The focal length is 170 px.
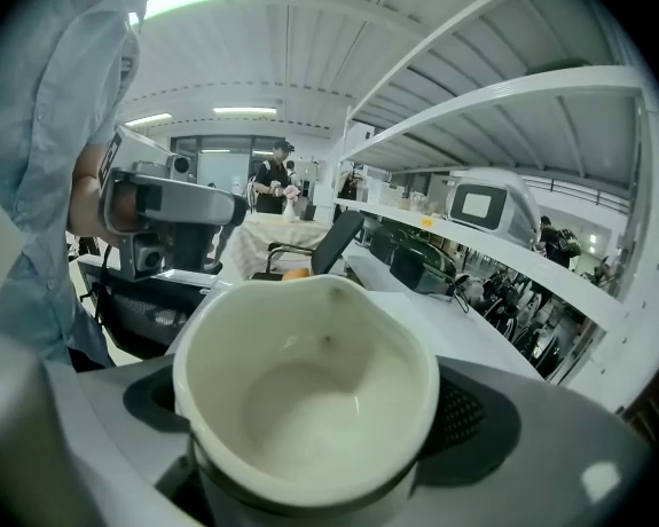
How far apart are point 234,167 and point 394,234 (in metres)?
4.801

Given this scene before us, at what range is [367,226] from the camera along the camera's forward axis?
1.529m

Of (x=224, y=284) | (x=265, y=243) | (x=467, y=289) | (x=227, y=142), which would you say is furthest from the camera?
(x=227, y=142)

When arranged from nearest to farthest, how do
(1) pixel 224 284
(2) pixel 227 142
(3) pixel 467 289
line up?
(1) pixel 224 284 < (3) pixel 467 289 < (2) pixel 227 142

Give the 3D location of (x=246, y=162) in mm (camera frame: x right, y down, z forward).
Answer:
(-2195, -2815, 4049)

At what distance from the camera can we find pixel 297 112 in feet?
10.409

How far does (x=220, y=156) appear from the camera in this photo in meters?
3.821

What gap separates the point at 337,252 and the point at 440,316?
567 millimetres

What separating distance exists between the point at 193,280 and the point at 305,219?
5.168 ft

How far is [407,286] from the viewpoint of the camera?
0.948 meters

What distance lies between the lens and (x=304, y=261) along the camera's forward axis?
140.3 centimetres

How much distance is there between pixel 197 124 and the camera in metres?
3.149

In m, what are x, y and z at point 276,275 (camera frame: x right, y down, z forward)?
(-0.356, 0.081, 1.132)

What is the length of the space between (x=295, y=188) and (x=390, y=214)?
0.951 meters

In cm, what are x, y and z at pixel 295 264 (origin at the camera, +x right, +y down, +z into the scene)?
(-27.9, 0.4, 138.5)

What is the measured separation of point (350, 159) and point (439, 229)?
133.9 cm

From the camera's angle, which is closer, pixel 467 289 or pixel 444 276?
pixel 444 276

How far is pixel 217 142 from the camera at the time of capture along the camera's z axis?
3.663m

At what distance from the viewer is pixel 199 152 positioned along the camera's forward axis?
3.595 meters

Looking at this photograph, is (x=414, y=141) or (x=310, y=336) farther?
(x=414, y=141)

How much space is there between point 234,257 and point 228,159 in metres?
4.164

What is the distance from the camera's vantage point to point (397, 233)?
120.8 cm

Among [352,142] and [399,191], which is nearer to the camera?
[399,191]
